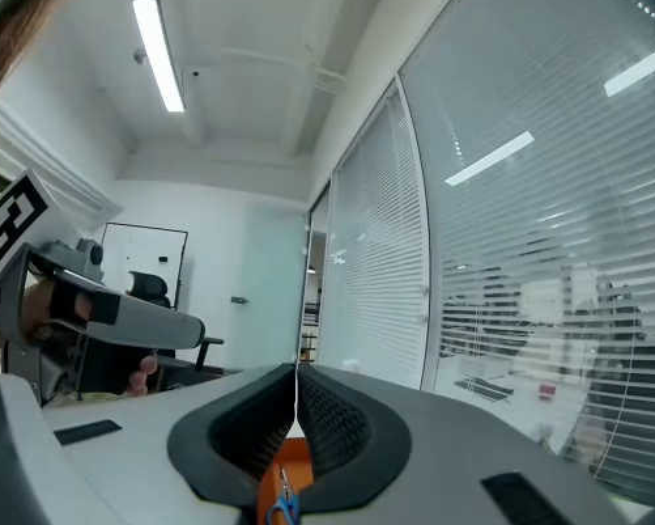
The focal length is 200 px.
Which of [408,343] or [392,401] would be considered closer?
[392,401]

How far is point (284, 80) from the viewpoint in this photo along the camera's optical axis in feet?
5.86

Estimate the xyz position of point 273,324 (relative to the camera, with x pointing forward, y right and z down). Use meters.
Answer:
(2.317, -0.652, 0.764)

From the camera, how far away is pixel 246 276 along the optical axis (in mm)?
2311

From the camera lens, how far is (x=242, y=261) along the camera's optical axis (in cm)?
232.7

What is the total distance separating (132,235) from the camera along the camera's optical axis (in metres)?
1.69

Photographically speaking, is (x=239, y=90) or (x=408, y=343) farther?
(x=239, y=90)

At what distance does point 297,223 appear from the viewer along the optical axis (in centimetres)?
262.9

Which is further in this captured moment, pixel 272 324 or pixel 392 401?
pixel 272 324

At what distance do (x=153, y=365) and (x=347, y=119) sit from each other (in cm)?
202.1

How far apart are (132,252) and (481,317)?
2.94m

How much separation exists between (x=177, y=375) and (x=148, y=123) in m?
3.38

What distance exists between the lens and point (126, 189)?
1.96m

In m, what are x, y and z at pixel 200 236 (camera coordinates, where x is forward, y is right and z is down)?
(2.216, -1.617, -0.342)

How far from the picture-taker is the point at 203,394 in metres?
0.07

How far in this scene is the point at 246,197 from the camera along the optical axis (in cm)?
248.5

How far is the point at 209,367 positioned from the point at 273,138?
3351 mm
